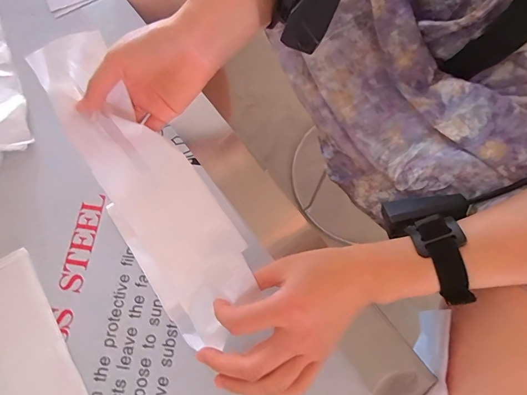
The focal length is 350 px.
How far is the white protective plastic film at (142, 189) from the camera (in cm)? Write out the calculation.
Edge pixels: (49, 42), (225, 343)
True size ≈ 31.5 cm
Size in pixels = √((225 - 49)² + (343 - 42)²) = 349 px
Depth = focal length × true size / size in pixels = 350 × 31.5 / 349 = 31.6 cm
